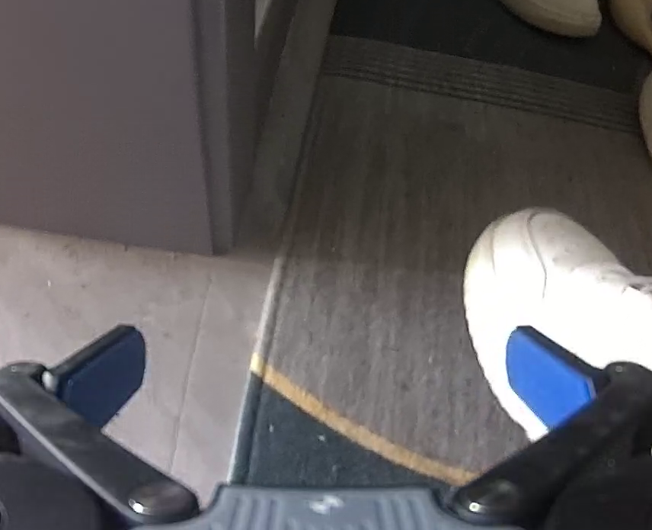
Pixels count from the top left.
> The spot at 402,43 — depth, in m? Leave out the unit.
0.467
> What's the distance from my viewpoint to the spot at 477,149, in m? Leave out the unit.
0.403
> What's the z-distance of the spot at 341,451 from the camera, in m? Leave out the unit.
0.279
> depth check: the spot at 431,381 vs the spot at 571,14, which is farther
spot at 571,14
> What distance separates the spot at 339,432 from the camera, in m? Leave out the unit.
0.284
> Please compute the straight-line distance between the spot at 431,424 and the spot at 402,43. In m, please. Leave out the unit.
0.329
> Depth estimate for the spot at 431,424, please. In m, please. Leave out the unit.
0.290
